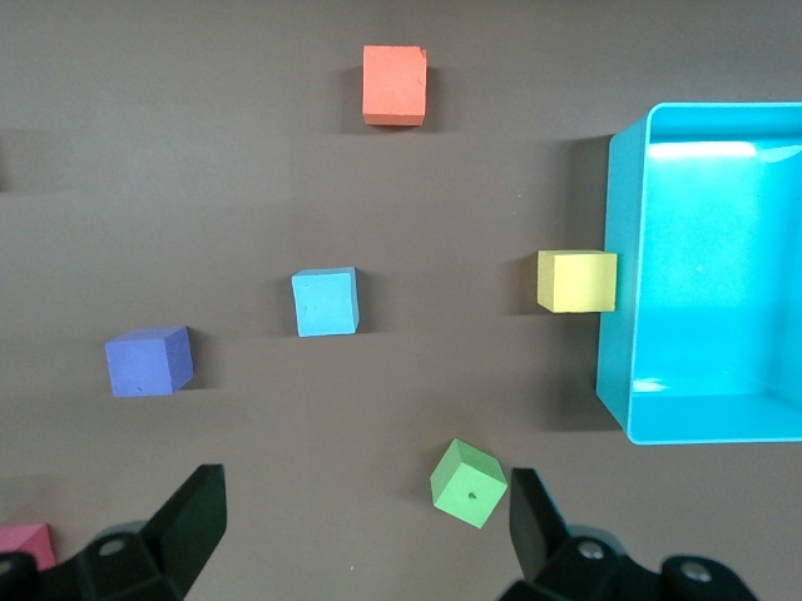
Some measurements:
gap fingertips the blue block seen at (148,359) (inches):
17
